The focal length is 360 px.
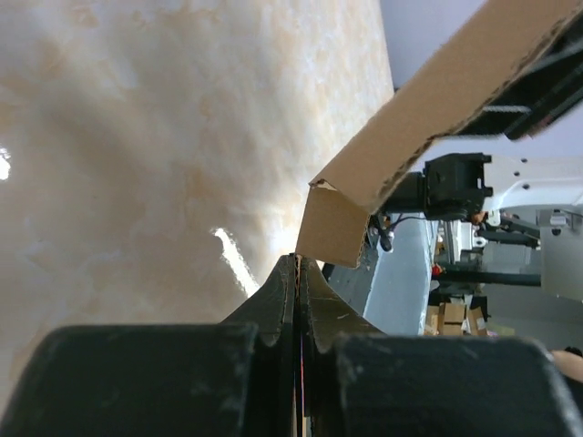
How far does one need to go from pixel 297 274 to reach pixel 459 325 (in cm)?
486.9

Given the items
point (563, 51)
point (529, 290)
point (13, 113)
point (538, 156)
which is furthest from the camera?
point (529, 290)

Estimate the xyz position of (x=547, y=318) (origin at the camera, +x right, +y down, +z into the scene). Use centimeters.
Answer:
(327.8, 129.1, 458.1)

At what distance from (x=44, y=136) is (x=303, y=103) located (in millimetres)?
245

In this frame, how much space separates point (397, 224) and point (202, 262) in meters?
0.47

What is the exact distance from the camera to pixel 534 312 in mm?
4733

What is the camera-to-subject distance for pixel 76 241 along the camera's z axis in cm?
15.0

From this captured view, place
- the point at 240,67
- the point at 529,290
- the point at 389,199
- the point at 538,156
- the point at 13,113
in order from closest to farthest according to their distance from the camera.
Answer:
the point at 13,113
the point at 240,67
the point at 389,199
the point at 538,156
the point at 529,290

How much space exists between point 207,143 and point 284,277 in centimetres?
13.6

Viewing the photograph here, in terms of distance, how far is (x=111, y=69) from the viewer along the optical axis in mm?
165

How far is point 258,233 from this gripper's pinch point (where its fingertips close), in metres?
0.13

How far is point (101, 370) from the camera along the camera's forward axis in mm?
32

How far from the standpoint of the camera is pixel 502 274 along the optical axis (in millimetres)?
5288

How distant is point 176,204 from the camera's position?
200 mm

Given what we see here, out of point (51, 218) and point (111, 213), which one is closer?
point (51, 218)

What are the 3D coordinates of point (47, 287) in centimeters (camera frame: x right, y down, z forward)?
(-9.9, 2.7, 14.0)

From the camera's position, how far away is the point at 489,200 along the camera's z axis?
0.45 meters

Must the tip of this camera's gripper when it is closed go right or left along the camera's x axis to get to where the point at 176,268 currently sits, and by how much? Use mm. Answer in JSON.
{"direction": "left", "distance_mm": 68}

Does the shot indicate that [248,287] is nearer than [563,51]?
No

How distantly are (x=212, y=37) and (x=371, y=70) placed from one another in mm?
386

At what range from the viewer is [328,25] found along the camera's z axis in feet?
1.31

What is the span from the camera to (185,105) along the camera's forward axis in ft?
0.68

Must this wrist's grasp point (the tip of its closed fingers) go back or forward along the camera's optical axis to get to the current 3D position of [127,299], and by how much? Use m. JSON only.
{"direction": "forward", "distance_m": 0.023}

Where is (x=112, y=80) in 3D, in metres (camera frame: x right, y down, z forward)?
(-0.086, -0.065, 0.165)

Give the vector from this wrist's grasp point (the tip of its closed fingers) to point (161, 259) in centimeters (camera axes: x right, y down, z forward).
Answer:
(-7.3, 0.3, 4.1)

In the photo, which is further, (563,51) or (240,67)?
(240,67)

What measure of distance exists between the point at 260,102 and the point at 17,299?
0.673ft
